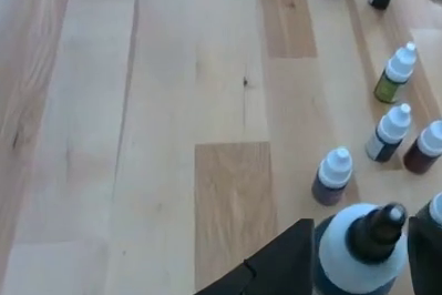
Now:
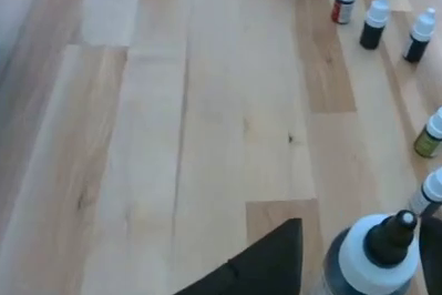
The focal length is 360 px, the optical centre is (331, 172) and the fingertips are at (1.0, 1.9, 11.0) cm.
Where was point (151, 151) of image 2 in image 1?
[95, 91]
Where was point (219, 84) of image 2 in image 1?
[172, 25]
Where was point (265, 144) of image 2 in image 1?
[218, 88]
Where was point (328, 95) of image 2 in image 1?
[288, 41]
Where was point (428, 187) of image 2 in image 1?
[381, 129]
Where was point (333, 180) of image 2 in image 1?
[289, 123]
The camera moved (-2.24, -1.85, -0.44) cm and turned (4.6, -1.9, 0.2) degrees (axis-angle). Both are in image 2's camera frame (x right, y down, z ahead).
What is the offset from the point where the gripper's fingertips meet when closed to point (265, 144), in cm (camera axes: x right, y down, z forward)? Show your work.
Same point in image 1: (218, 88)
Lens distortion: small
With the camera's turn undone = (218, 88) rotated by (-4.6, 1.9, -0.2) degrees = (232, 119)
Disparity in x = 232 - 265 = -33 px
Pixels from centre = 232 - 331 = -99 px
Depth = (focal length × move right - pixels from centre × move ahead) / disparity = (360 × (-2.24) - (-99) × (-0.44)) / (-33) = (-806.4 - 43.56) / (-33) = -849.96 / (-33) = 25.8 cm
Right of the camera = (x - centre x) × depth / focal length = (265 - 331) × 25.8 / 360 = -4.7 cm
Down from the camera = (y - centre y) × depth / focal length = (144 - 172) × 25.8 / 360 = -2.0 cm
Offset = (right, down, depth) - fingertips = (-4.7, -2.0, 25.8) - (1.0, 1.9, 11.0) = (-5.7, -3.9, 14.8) cm
Would closing now pinch that exact spot? no
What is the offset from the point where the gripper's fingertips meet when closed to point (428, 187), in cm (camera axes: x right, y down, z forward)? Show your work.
Same point in image 1: (381, 129)
Lens distortion: small
With the camera's turn undone = (381, 129) rotated by (-4.6, 1.9, -0.2) degrees = (393, 158)
Disparity in x = 393 - 428 = -35 px
Pixels from centre = 393 - 331 = 62 px
Depth = (focal length × move right - pixels from centre × move ahead) / disparity = (360 × (-2.24) - 62 × (-0.44)) / (-35) = (-806.4 - (-27.28)) / (-35) = -779.12 / (-35) = 22.3 cm
Right of the camera = (x - centre x) × depth / focal length = (428 - 331) × 22.3 / 360 = 6.0 cm
Down from the camera = (y - centre y) × depth / focal length = (187 - 172) × 22.3 / 360 = 0.9 cm
Offset = (right, down, depth) - fingertips = (6.0, 0.9, 22.3) - (1.0, 1.9, 11.0) = (5.0, -1.0, 11.3) cm
Would closing now pinch that exact spot? no
